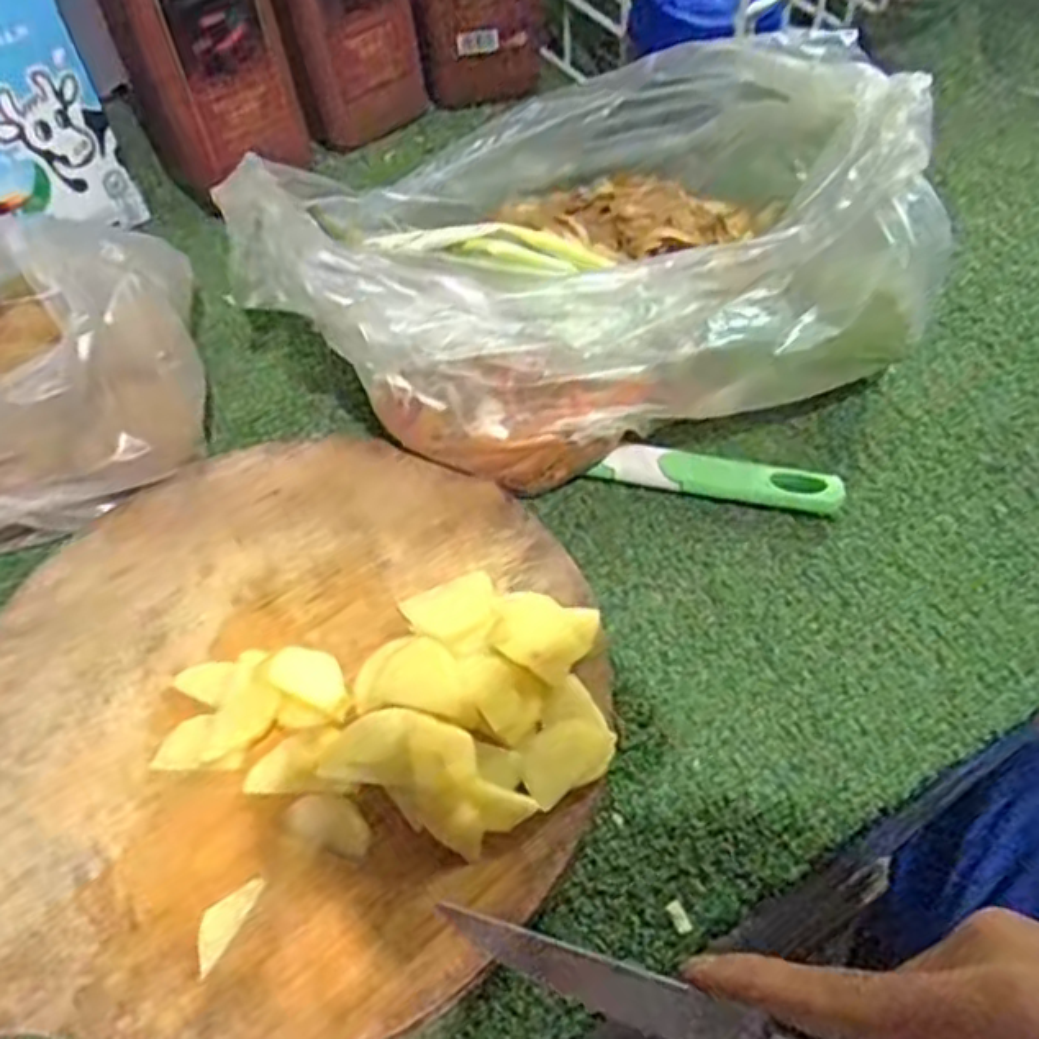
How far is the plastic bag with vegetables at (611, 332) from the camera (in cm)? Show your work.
Edge pixels: (233, 295), (930, 117)
Real span: about 32.2 cm
Apparent span = sqrt((930 - 233)^2 + (295 - 117)^2) = 719 px
Focal length: about 940 px
Distance = focal length * real span / apparent span = 940 * 32.2 / 719 = 42.1 cm
